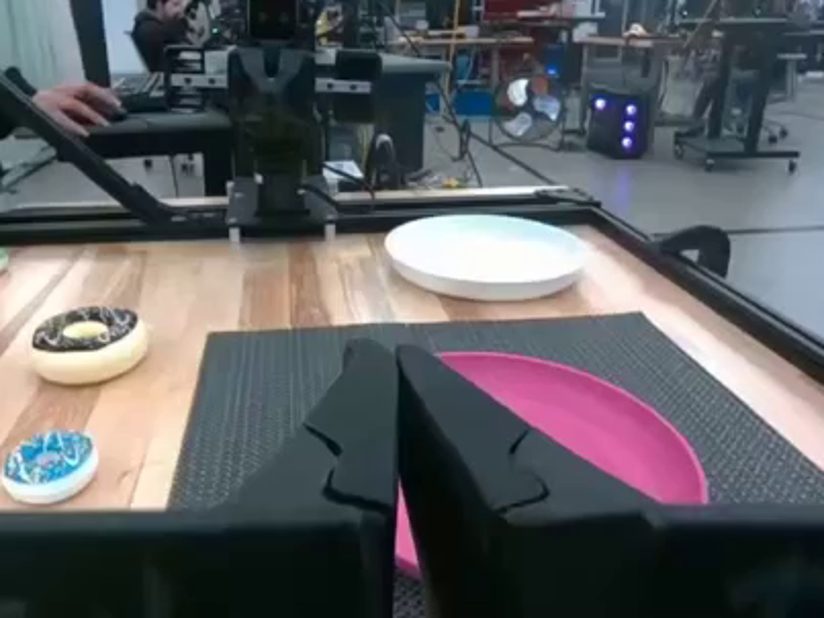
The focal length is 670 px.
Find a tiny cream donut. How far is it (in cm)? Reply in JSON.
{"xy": [88, 342], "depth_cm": 46.0}
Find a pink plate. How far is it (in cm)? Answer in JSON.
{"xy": [583, 412], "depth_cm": 39.6}
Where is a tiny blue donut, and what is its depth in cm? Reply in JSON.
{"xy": [52, 463], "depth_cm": 35.5}
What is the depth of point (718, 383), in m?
0.45
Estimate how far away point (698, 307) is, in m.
0.56
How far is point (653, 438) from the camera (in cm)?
35.5
